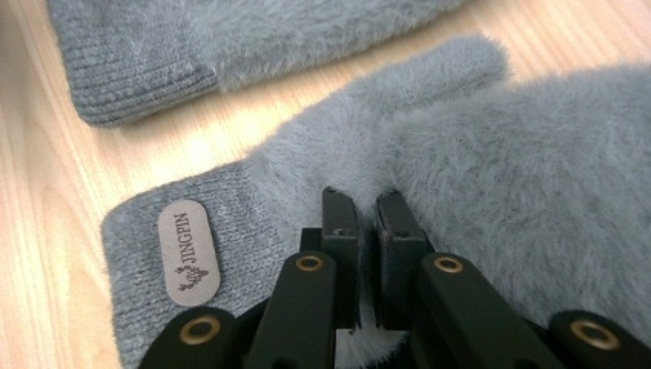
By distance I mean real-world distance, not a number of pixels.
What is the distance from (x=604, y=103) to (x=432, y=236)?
0.278ft

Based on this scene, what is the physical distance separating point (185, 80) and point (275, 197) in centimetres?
7.0

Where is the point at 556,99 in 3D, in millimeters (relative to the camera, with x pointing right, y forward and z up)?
(85, 121, 31)

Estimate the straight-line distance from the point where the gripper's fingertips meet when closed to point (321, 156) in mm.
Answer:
19

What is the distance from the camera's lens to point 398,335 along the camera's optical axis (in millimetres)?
87

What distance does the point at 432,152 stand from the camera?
106 mm

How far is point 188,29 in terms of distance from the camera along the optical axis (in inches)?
5.58

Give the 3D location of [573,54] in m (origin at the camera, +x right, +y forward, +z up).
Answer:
(0.117, 0.156, 0.061)

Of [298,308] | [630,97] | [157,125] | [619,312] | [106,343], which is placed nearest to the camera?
[298,308]

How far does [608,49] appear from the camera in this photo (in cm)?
15.6

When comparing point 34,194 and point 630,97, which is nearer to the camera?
point 630,97

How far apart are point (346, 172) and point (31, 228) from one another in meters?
0.154

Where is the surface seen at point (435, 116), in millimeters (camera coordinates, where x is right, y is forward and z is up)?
(39, 117, 24)

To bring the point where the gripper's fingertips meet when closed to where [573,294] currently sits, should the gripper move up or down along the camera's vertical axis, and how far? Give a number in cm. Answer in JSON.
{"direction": "down", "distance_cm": 2.3}

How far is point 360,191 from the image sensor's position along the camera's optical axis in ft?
0.328

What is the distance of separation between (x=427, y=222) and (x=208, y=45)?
114 millimetres

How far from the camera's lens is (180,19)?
0.142 m

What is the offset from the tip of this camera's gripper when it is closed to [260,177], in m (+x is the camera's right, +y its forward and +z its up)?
(-0.033, 0.010, 0.009)

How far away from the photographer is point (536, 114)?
0.382ft

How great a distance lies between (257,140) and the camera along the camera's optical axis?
6.20 inches

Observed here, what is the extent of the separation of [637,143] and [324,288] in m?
0.114

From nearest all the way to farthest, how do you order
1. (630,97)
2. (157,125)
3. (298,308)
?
1. (298,308)
2. (630,97)
3. (157,125)

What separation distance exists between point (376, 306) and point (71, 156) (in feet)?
0.538

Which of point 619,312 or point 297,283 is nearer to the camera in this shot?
point 297,283

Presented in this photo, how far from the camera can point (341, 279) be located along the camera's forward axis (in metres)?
0.076

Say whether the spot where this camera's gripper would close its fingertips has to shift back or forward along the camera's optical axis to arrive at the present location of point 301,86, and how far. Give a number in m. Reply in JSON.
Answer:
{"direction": "forward", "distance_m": 0.050}
